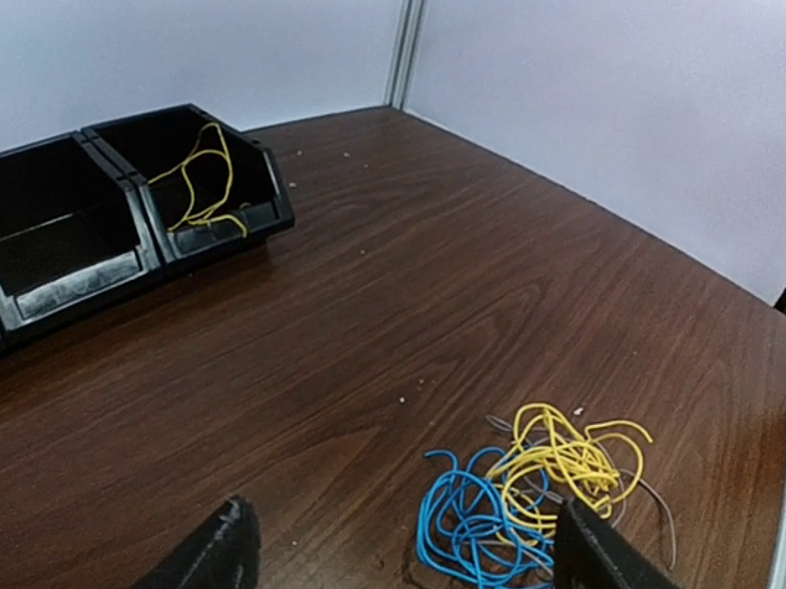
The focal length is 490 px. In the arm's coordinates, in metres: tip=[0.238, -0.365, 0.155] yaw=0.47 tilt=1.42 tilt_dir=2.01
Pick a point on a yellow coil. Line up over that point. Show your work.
Yellow coil: at (565, 469)
Going straight down, the gripper lands: below the image
Error right in the image ≈ 0.112 m
Error up in the image ≈ 0.101 m
Image right, in the arm's axes = (cos(yaw), sin(yaw)) = (cos(0.47), sin(0.47)) = (0.892, 0.453)
Image up, in the arm's axes = (-sin(yaw), cos(yaw)) = (-0.453, 0.892)
Move = error right × image right + error up × image up = 0.112 × (0.892, 0.453) + 0.101 × (-0.453, 0.892) = (0.054, 0.141) m
Goal = tip + move = (0.238, -0.365) + (0.054, 0.141) = (0.292, -0.224) m
Distance to move = √(0.054² + 0.141²) = 0.151 m
Lined up to begin with (within 0.02 m)? 0.151 ≥ 0.02, so no
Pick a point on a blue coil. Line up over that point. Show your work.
Blue coil: at (484, 528)
Going straight down, the gripper lands: below the image
Error right in the image ≈ 0.066 m
Error up in the image ≈ 0.072 m
Image right, in the arm's axes = (cos(yaw), sin(yaw)) = (cos(0.47), sin(0.47)) = (0.892, 0.453)
Image up, in the arm's axes = (-sin(yaw), cos(yaw)) = (-0.453, 0.892)
Move = error right × image right + error up × image up = 0.066 × (0.892, 0.453) + 0.072 × (-0.453, 0.892) = (0.026, 0.094) m
Goal = tip + move = (0.238, -0.365) + (0.026, 0.094) = (0.264, -0.271) m
Distance to move = √(0.026² + 0.094²) = 0.098 m
Lined up to begin with (within 0.02 m)? 0.098 ≥ 0.02, so no
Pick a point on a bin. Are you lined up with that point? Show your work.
Bin: at (66, 249)
Going straight down, the gripper lands: below the image
Error right in the image ≈ -0.266 m
Error up in the image ≈ 0.251 m
Image right, in the arm's axes = (cos(yaw), sin(yaw)) = (cos(0.47), sin(0.47)) = (0.892, 0.453)
Image up, in the arm's axes = (-sin(yaw), cos(yaw)) = (-0.453, 0.892)
Move = error right × image right + error up × image up = -0.266 × (0.892, 0.453) + 0.251 × (-0.453, 0.892) = (-0.351, 0.103) m
Goal = tip + move = (0.238, -0.365) + (-0.351, 0.103) = (-0.113, -0.262) m
Distance to move = √((-0.351)² + 0.103²) = 0.366 m
Lined up (within 0.02 m)? 0.366 ≥ 0.02, so no
